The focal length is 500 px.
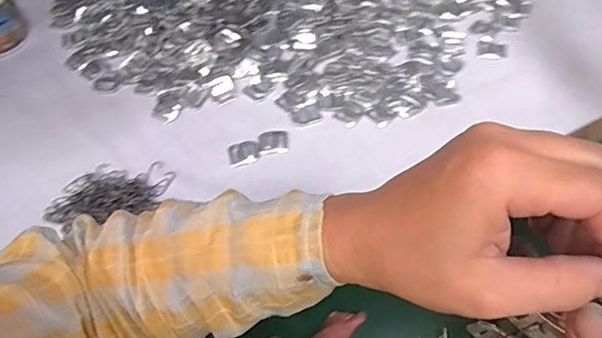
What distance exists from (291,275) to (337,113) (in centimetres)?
40.3

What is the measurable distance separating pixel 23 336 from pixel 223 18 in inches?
20.43

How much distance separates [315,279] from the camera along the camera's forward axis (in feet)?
0.774

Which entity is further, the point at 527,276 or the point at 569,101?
the point at 569,101

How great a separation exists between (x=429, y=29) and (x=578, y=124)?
0.745ft

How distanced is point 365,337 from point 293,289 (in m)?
1.031

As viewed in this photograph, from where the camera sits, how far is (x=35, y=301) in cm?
26.5

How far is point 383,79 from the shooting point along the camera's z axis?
2.093 ft

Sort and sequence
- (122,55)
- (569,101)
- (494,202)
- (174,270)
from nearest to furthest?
(494,202)
(174,270)
(569,101)
(122,55)

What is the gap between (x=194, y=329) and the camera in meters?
0.295

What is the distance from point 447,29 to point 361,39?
12.0cm

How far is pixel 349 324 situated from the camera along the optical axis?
3.939ft

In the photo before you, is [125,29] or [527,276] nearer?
[527,276]

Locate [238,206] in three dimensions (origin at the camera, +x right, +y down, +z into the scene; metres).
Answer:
(-0.033, 0.020, 0.268)

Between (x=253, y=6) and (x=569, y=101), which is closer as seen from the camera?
(x=569, y=101)

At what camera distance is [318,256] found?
0.227 meters

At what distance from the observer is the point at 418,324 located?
117.4cm

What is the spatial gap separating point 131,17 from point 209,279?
53.2 centimetres

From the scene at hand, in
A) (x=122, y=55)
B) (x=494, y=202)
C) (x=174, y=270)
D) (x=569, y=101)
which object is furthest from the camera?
(x=122, y=55)

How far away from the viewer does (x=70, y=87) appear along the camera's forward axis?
65.9cm

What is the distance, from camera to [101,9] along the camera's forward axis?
71.0 cm

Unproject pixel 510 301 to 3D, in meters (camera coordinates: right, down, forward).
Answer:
(0.078, 0.050, 0.184)

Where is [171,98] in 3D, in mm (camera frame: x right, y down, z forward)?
(-162, -89, 634)
